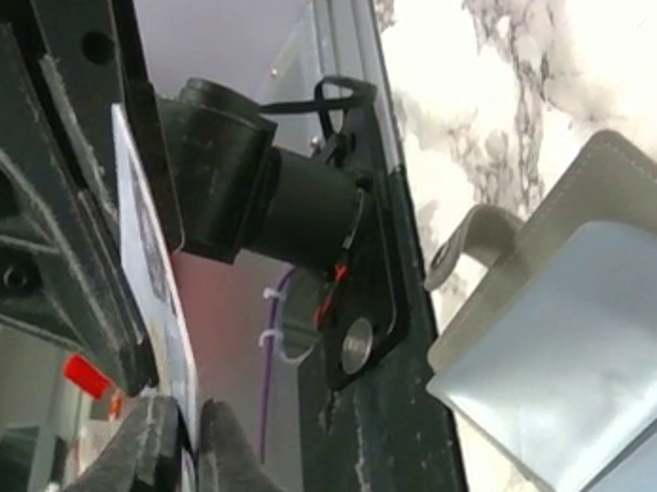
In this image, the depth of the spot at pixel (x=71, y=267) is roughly 16.7 cm.
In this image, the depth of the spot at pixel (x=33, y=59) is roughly 18.6 cm.
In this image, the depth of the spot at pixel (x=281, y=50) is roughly 75.0 cm.
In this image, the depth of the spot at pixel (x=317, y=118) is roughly 59.7 cm.
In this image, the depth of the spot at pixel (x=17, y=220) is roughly 20.0 cm.
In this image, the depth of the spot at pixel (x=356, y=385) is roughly 43.6 cm.
